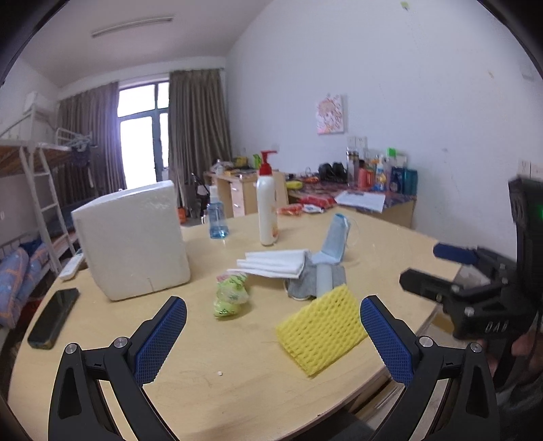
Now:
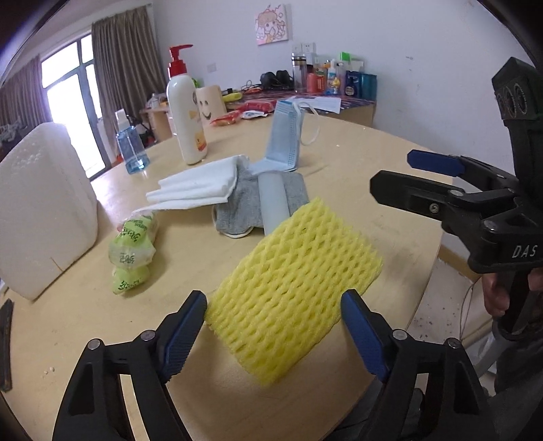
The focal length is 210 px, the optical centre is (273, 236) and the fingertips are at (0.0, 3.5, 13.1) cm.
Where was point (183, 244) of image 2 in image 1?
[263, 297]
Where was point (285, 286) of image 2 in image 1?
[323, 326]
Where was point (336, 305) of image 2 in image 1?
[352, 339]
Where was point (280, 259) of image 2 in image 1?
[322, 312]
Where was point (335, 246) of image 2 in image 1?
[350, 311]
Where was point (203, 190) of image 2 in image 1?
[282, 268]
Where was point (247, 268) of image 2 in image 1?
[305, 312]
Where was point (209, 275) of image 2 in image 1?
[280, 317]
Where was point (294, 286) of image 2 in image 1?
[328, 327]
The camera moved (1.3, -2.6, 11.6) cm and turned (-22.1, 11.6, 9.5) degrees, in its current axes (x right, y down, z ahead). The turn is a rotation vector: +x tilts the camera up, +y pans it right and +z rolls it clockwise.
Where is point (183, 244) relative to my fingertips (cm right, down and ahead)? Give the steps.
Match in image 1: (263, 297)
Lens distortion: too large to triangulate
Depth by eye ≈ 17.4 cm
Right of the camera ≈ -7.9 cm
Down from the camera ≈ 0.7 cm
From the fingertips = (right, down, depth) - fingertips = (-7.9, 0.7, 17.4) - (0.0, 3.5, 13.1) = (-7.9, -2.8, 4.3) cm
Between the fingers? no
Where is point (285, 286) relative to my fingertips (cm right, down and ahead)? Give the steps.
Match in image 1: (323, 326)
Lens distortion: too large to triangulate
Depth by eye ≈ 11.4 cm
Right of the camera = (x - centre x) · depth / focal length = (285 - 273) · 11.4 / 210 = 0.7 cm
Down from the camera = (y - centre y) · depth / focal length = (286 - 236) · 11.4 / 210 = 2.7 cm
From the fingertips = (right, down, depth) - fingertips = (0.7, 2.7, 11.4) - (0.0, 3.5, 13.1) = (0.7, -0.8, -1.7) cm
Between the fingers? maybe
